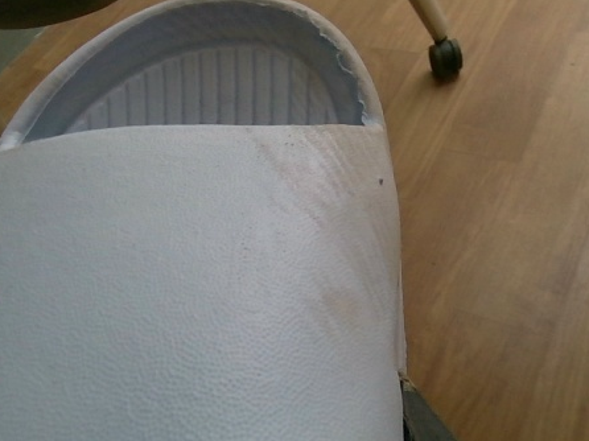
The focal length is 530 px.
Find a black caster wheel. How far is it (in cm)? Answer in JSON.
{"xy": [444, 54], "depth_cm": 75.5}
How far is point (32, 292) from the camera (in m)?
0.067
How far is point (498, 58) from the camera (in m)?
0.775
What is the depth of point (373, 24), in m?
0.888
